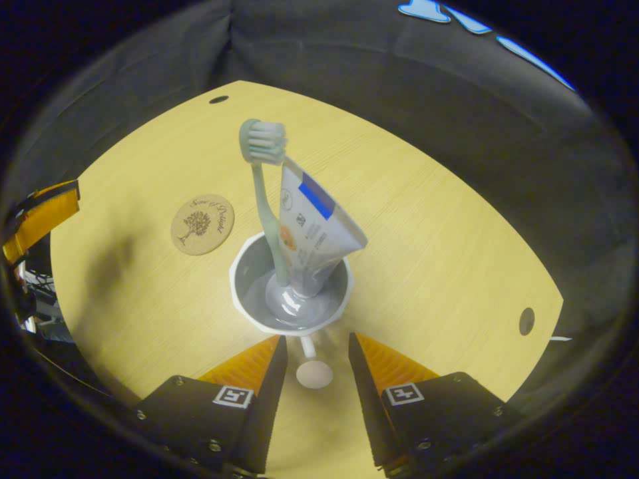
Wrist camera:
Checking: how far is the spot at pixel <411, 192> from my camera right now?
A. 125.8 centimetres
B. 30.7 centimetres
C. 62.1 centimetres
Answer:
B.
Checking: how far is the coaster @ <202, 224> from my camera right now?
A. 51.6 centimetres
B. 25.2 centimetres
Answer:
B.
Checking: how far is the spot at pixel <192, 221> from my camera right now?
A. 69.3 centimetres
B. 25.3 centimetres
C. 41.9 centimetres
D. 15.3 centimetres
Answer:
B.
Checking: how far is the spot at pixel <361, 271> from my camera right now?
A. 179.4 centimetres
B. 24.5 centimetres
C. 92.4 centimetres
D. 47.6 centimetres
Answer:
B.
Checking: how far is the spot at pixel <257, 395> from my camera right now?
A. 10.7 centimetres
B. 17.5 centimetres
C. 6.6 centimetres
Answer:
C.
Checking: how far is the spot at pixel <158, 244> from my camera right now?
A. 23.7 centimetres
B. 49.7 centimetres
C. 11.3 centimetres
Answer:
A.
